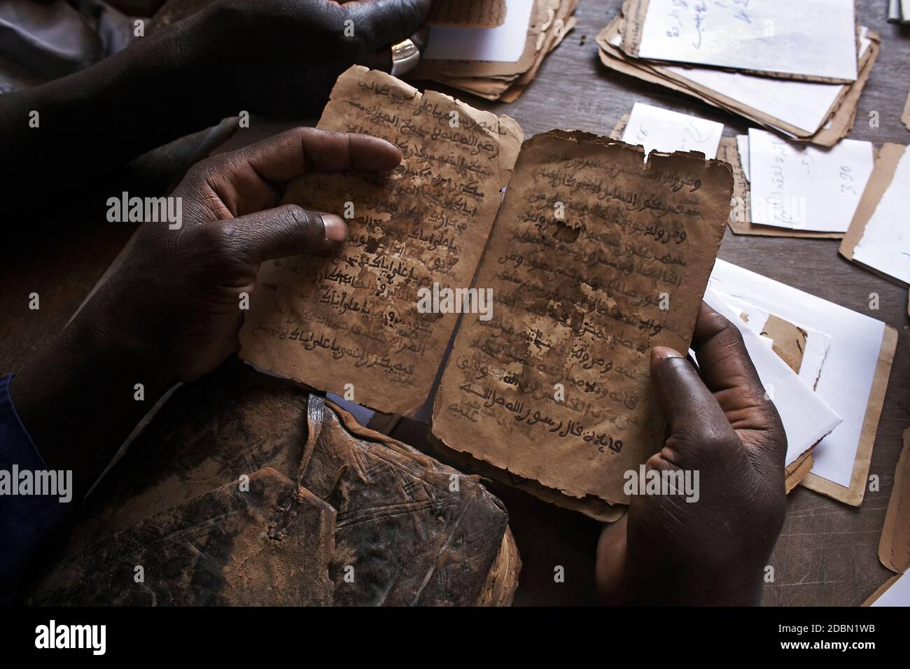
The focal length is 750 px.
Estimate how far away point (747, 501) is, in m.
0.318
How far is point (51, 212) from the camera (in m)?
0.470
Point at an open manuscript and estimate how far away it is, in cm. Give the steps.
Location: (521, 270)
Edges: (263, 266), (692, 321)
Span in pixels = √((692 - 263)² + (321 - 266)²) = 433 px
Actual span ≈ 20.5 cm
Distance from the camera = focal length · actual span / span in pixels = 750 · 20.5 / 433 = 35.5 cm
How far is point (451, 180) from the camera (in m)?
0.370
